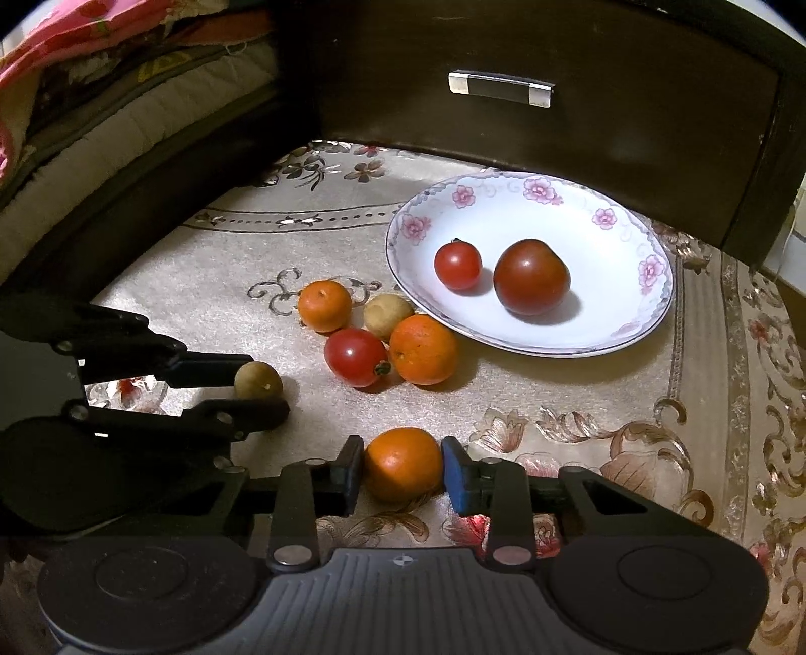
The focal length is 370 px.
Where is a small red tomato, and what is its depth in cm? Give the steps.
Position in the image: (356, 355)
Edge pixels: (339, 330), (374, 382)
Span in pixels = √((374 - 339)² + (382 - 330)²) = 63 px
Actual span ≈ 3.2 cm
Depth = focal length × actual span / span in pixels = 370 × 3.2 / 63 = 18.8 cm
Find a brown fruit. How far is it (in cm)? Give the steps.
Position in the image: (530, 278)
Edge pixels: (503, 253), (556, 306)
Span in pixels = √((556 - 503)² + (306 - 253)²) = 75 px
Actual span ≈ 3.9 cm
Depth = focal length × actual span / span in pixels = 370 × 3.9 / 75 = 19.2 cm
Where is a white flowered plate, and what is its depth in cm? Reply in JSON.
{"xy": [619, 297], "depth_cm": 20.1}
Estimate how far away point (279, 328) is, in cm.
22.1
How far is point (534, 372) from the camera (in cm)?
18.8
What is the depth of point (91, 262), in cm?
24.8
